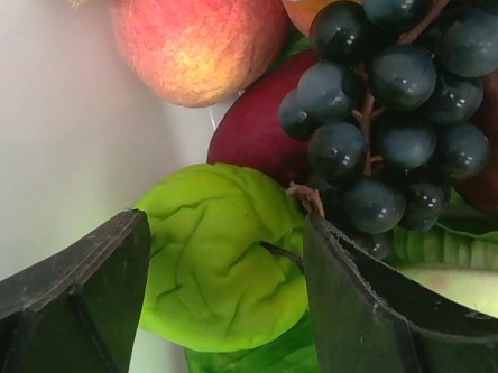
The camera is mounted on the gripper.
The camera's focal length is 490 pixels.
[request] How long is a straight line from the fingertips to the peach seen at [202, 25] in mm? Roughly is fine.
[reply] 69 millimetres in a straight line.
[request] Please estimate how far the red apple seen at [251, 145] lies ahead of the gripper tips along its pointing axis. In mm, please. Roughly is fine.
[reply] About 47 millimetres, forward only.
